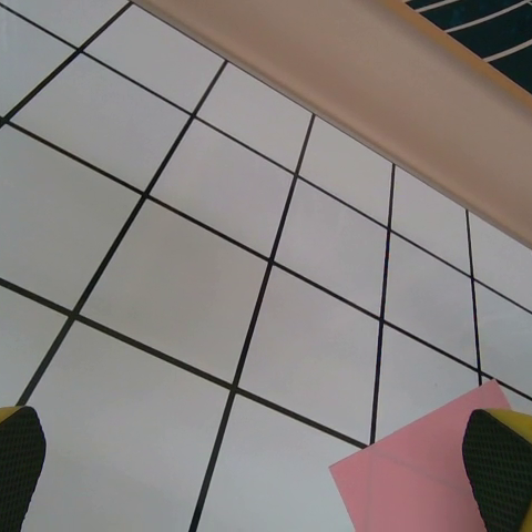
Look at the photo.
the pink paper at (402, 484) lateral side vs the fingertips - right
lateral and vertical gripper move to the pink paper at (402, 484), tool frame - right 96 millimetres, down 172 millimetres
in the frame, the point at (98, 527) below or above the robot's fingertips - below
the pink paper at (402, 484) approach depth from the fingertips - 117 millimetres
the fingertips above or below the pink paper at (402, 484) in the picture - above
